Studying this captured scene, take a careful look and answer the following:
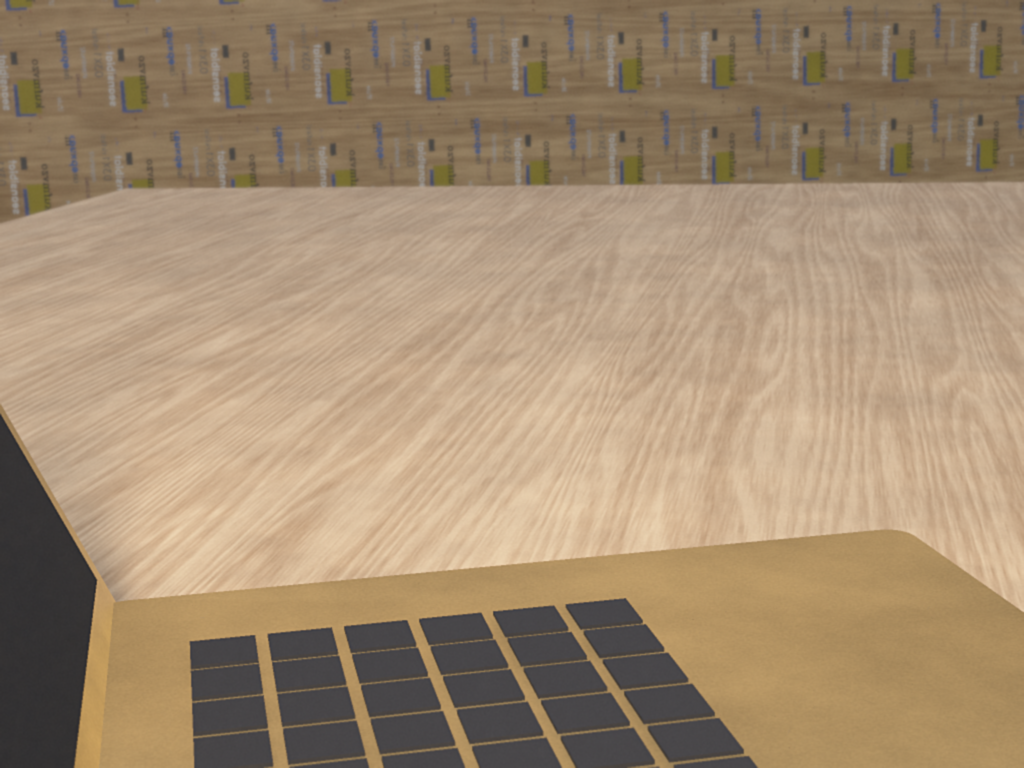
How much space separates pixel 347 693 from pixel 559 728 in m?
0.05

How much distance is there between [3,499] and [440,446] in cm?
27.0

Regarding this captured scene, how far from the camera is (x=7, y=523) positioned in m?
0.37

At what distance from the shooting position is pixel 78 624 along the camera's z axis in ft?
1.27

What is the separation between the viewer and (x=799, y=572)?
448 millimetres

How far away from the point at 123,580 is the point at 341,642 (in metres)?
0.11

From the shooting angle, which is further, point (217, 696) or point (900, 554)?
point (900, 554)

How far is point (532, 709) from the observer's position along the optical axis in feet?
1.20

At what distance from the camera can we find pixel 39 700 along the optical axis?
32.4 centimetres

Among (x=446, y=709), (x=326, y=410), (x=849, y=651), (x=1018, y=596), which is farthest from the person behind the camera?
(x=326, y=410)

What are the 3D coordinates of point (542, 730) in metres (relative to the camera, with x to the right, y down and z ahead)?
(0.006, 0.074, 0.353)

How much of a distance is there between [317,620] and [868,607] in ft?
0.46

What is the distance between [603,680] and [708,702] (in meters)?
0.03

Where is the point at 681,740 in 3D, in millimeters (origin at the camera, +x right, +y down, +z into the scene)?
(35, 74, 347)

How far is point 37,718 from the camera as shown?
1.039ft

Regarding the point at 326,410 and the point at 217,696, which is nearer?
the point at 217,696

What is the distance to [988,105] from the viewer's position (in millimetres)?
3398

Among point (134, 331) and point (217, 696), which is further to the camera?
point (134, 331)

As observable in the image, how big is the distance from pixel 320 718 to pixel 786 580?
0.463 feet

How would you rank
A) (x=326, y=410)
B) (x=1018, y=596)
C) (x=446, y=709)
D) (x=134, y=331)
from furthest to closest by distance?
(x=134, y=331) → (x=326, y=410) → (x=1018, y=596) → (x=446, y=709)

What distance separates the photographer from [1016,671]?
37.9 cm

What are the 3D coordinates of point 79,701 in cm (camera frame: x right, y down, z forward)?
(-9.2, 6.7, 35.3)

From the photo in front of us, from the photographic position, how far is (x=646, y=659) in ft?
1.28
